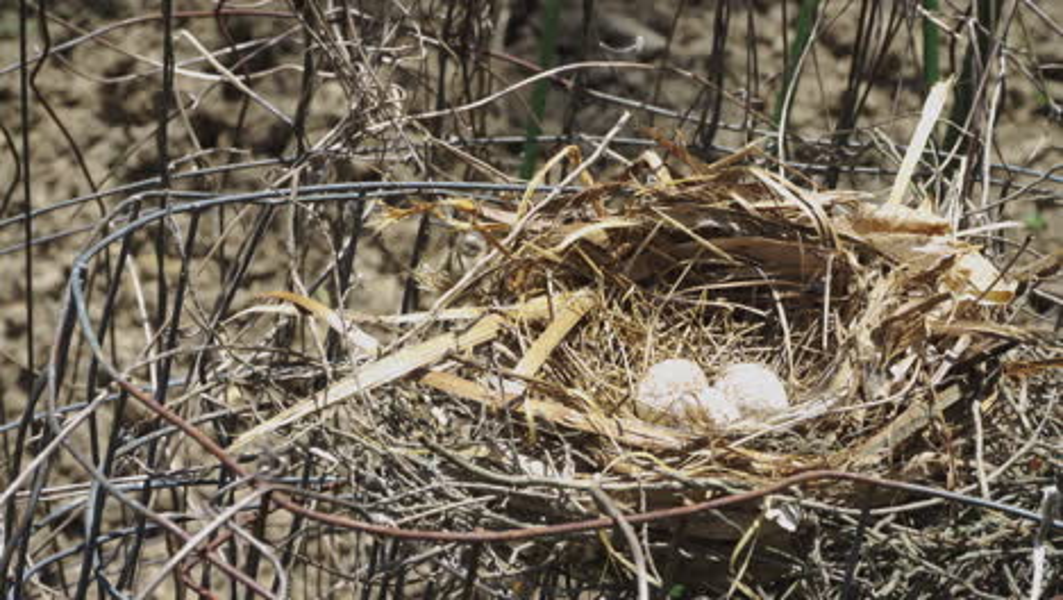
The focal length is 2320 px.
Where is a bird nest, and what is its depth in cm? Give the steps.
Pixel: (655, 305)
Opposite edges: (239, 435), (1016, 292)
Span in pixels = sqrt((1016 - 239)^2 + (435 - 292)^2) = 790 px
Actual span: about 19.0 cm
Distance = focal length * actual span / span in pixels = 2320 * 19.0 / 790 = 55.8 cm
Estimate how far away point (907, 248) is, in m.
0.559
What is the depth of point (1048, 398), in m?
0.540
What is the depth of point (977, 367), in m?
0.523
